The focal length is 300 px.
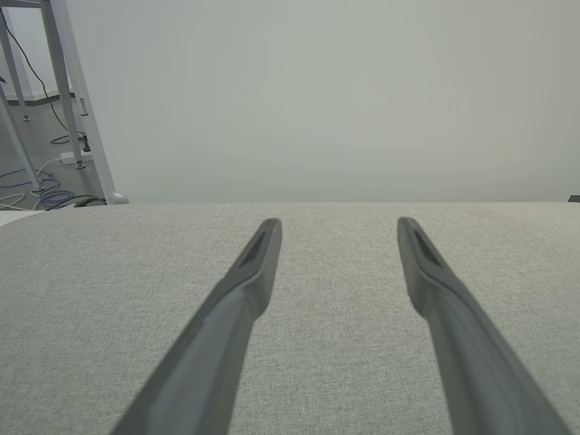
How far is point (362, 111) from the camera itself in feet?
1.974

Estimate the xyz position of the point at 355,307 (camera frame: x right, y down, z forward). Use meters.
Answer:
(0.061, 0.083, 0.272)

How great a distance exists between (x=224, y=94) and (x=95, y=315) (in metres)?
0.467

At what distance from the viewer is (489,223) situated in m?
0.410

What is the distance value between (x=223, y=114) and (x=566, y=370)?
64.7 cm

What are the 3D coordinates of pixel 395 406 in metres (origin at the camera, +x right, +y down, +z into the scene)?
(0.074, 0.133, 0.201)

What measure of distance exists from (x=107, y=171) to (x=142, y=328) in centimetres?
57.6

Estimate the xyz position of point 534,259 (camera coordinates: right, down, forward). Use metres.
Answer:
(0.302, 0.053, 0.328)

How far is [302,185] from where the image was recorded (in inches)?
27.75

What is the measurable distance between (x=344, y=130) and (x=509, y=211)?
1.164 ft

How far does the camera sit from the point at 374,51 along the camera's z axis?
538 mm

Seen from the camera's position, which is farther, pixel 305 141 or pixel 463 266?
pixel 305 141

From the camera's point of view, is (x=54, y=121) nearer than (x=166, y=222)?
No

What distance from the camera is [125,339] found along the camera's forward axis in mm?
254

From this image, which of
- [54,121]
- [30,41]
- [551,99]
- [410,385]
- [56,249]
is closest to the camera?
[410,385]

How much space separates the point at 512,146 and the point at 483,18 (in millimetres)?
291

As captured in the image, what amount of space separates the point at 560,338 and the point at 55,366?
1.369ft

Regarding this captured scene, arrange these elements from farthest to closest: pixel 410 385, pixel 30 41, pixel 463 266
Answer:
1. pixel 30 41
2. pixel 463 266
3. pixel 410 385

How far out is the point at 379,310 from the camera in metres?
0.268

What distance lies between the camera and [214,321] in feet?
0.228

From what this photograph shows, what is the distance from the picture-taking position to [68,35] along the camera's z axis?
56.3 cm

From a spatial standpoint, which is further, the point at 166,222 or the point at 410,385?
the point at 166,222

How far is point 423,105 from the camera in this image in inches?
23.06
